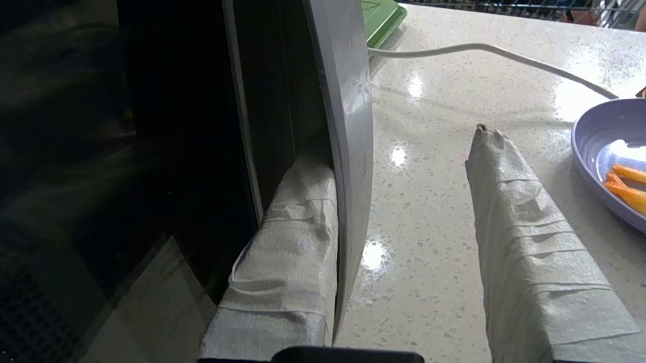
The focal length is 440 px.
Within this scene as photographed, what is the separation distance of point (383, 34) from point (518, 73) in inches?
6.65

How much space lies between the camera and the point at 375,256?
1.012 feet

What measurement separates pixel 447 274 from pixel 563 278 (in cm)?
22.5

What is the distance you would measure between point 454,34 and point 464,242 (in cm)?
36.0

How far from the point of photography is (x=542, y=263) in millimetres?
80

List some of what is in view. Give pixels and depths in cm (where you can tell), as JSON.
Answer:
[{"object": "silver handle strip", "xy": [336, 89]}, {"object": "white cable", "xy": [508, 55]}, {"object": "green board", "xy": [380, 20], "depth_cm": 54.7}]

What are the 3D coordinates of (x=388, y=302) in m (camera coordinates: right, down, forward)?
(0.042, 0.077, 0.281)

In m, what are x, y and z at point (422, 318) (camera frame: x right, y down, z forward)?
(0.061, 0.085, 0.271)

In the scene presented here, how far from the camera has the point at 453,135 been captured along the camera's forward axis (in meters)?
0.407

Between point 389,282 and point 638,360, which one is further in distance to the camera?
point 389,282

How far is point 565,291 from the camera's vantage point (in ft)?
0.244

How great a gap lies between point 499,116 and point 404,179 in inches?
5.57

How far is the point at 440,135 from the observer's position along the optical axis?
0.408 meters

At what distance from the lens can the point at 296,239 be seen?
91 mm

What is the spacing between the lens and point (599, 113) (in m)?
0.389

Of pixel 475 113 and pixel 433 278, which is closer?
pixel 433 278

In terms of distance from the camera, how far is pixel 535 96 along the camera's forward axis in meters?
0.453

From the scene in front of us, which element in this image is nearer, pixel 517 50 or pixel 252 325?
pixel 252 325
